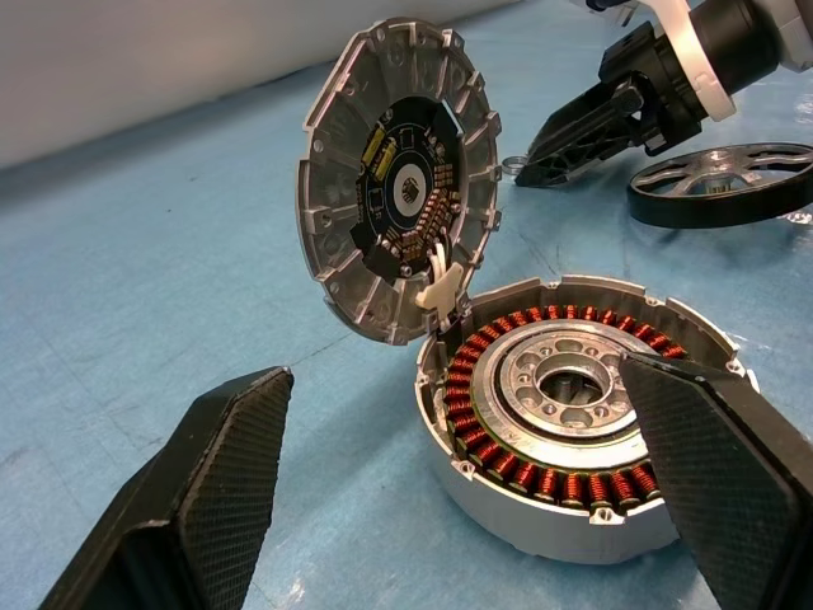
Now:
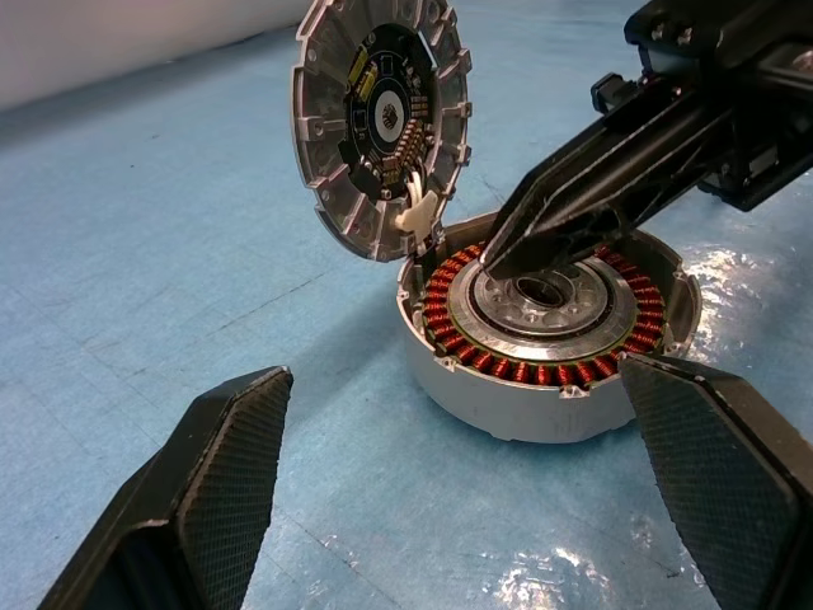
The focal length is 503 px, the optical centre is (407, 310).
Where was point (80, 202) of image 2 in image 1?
[117, 249]
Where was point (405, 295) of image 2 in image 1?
[425, 379]
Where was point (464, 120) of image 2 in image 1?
[493, 184]
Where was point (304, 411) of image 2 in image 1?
[316, 497]
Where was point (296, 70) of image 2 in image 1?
[302, 162]
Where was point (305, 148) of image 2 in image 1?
[312, 240]
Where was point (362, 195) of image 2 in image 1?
[378, 278]
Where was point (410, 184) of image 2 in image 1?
[433, 257]
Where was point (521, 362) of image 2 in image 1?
[549, 469]
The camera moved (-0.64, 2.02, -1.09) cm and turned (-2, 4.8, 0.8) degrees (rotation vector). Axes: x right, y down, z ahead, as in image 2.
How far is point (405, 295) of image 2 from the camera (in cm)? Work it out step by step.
Match in image 1: (425, 379)
Lens distortion: small
Corrected for the turn = (425, 379) rotated by (2, -4.8, -0.8) degrees = (384, 361)
Parallax in y = 361 - 295 = 66 px
Pixels from centre = 361 - 310 = 51 px
Depth = (focal length · move down - pixels from centre · move ahead) / parallax = (503 · 2.02 - 51 · (-1.09)) / 66 = (1016.06 - (-55.59)) / 66 = 1071.65 / 66 = 16.2 cm
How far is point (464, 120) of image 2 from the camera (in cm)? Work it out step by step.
Match in image 1: (493, 184)
Lens distortion: small
Corrected for the turn = (493, 184) rotated by (2, -4.8, -0.8) degrees = (449, 166)
Parallax in y = 166 - 120 = 46 px
Pixels from centre = 166 - 310 = -144 px
Depth = (focal length · move down - pixels from centre · move ahead) / parallax = (503 · 2.02 - (-144) · (-1.09)) / 46 = (1016.06 - 156.96) / 46 = 859.1 / 46 = 18.7 cm
